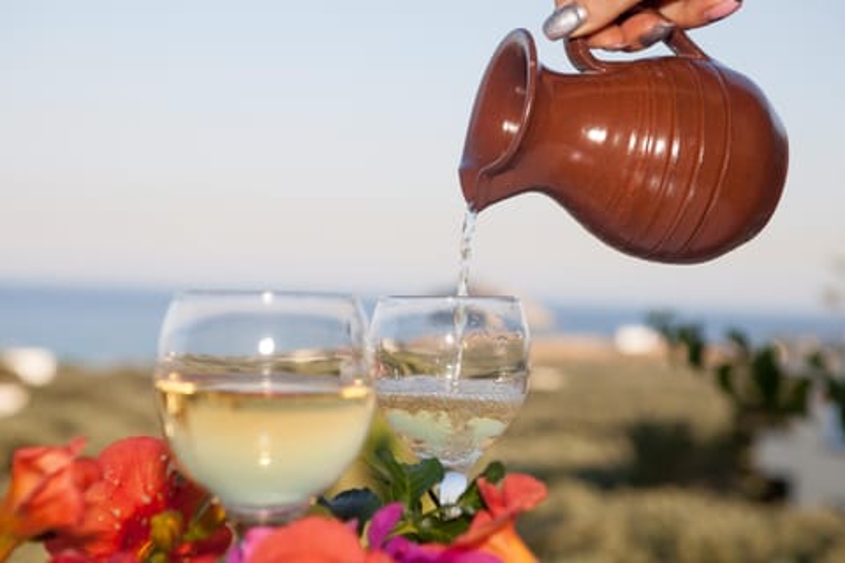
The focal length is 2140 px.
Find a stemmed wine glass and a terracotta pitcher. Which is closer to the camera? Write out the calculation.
Stemmed wine glass: at (264, 396), depth ≈ 69.6 cm
Terracotta pitcher: at (629, 146), depth ≈ 98.3 cm
Compare the depths: 69.6 < 98.3
Answer: stemmed wine glass
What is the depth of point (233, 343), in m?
0.704
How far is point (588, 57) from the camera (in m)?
1.016
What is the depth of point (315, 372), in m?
0.699
